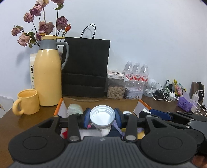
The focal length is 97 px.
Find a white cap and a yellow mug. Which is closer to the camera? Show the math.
White cap: pixel (102, 116), depth ~ 12.9 cm
Yellow mug: pixel (27, 101), depth ~ 27.9 cm
Comparison: 12.9 < 27.9
Closer: white cap
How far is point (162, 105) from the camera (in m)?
0.520
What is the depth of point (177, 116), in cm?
15.9
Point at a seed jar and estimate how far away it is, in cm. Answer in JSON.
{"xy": [115, 89], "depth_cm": 53.7}
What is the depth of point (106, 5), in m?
0.490
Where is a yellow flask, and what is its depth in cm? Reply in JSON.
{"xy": [47, 73], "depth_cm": 34.8}
